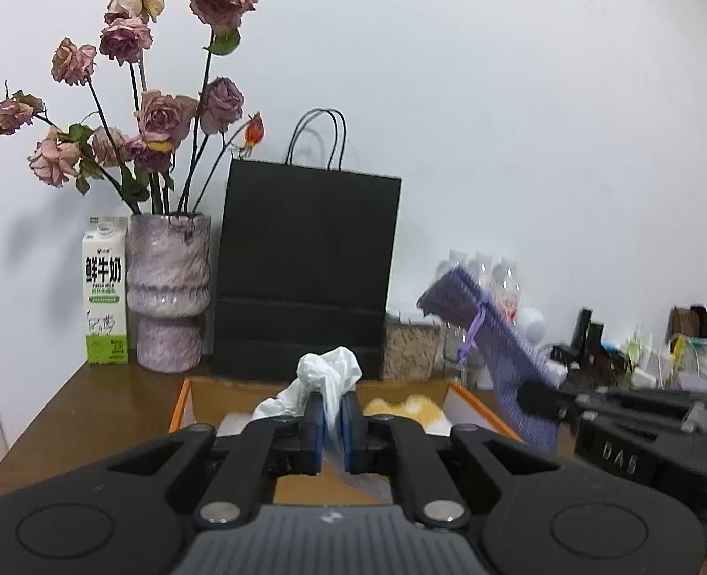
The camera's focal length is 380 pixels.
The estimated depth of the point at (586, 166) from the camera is 0.750 meters.
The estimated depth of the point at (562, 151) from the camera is 0.729 meters.
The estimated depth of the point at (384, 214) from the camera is 0.556 meters.
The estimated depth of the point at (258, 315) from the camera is 0.551 meters.
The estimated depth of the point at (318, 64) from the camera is 0.596 meters.
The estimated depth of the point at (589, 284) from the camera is 0.820 meters.
